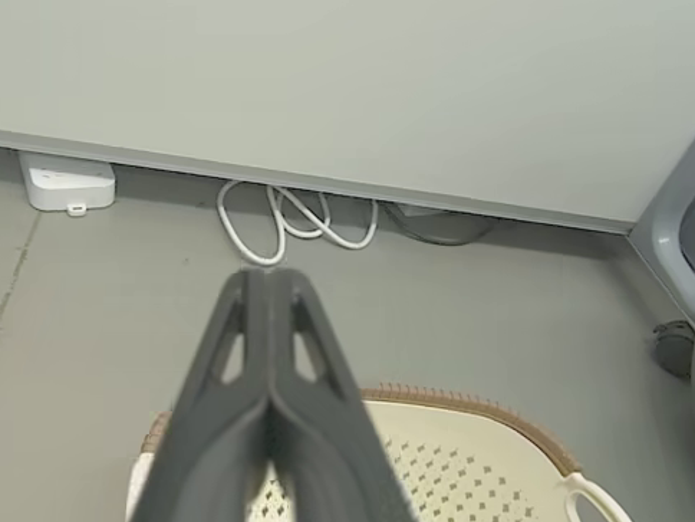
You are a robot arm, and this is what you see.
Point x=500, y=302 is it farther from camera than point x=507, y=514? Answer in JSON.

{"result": true}

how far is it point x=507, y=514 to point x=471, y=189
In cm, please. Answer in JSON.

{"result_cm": 41.2}

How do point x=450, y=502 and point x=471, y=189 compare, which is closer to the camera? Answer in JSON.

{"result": "point x=450, y=502"}

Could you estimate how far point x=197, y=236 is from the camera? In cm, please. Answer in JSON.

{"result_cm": 77.4}

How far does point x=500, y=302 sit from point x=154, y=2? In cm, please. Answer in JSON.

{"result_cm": 50.7}

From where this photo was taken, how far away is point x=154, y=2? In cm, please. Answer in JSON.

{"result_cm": 62.2}

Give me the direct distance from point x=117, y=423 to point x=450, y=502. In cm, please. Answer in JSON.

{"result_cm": 27.5}

